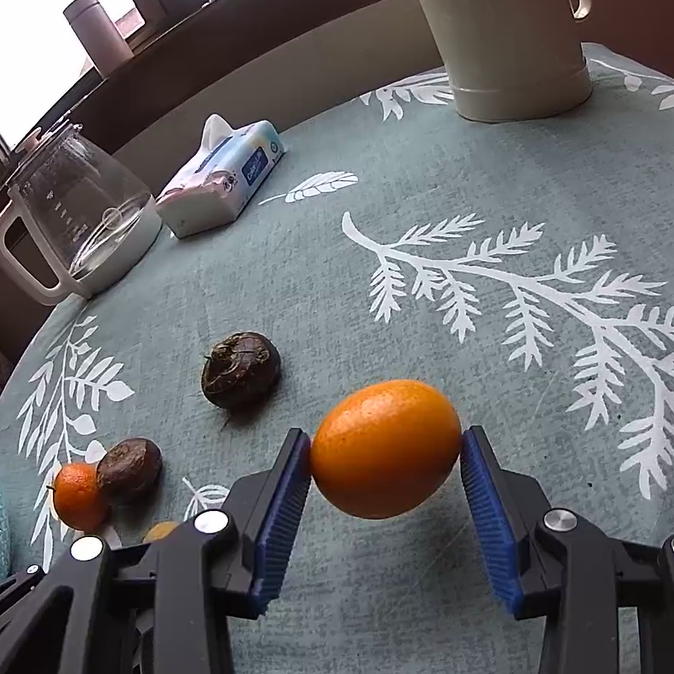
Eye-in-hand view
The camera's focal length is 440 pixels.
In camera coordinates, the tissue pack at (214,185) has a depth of 355 mm.
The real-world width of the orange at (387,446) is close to 44 mm.
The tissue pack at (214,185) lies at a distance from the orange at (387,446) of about 330 mm.
